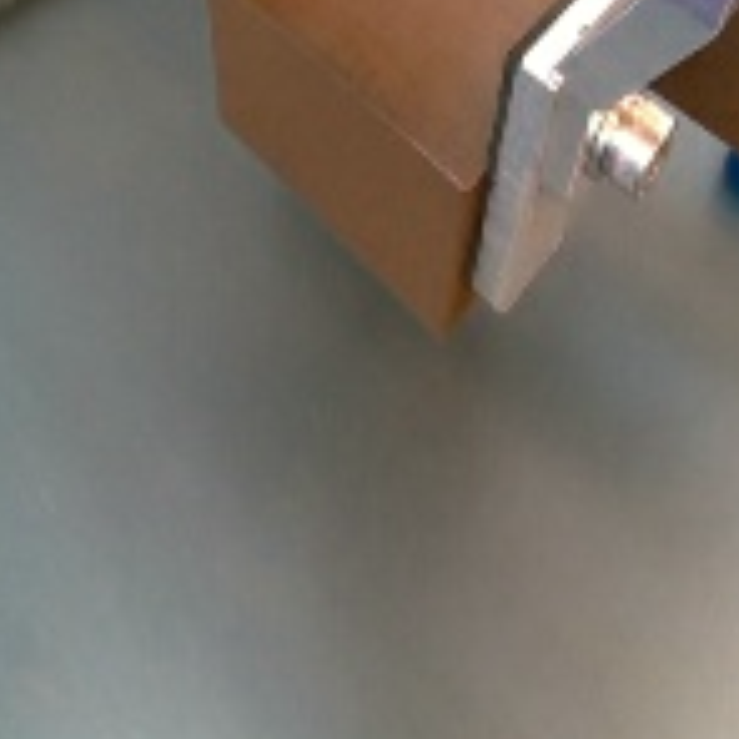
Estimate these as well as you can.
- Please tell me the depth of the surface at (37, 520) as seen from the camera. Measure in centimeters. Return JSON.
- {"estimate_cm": 17.2}
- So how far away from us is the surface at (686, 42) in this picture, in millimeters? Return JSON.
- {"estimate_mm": 102}
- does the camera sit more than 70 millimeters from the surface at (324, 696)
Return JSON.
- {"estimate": true}
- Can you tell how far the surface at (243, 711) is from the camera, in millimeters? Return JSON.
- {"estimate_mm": 159}
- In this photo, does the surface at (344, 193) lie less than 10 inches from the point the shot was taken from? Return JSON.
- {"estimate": true}
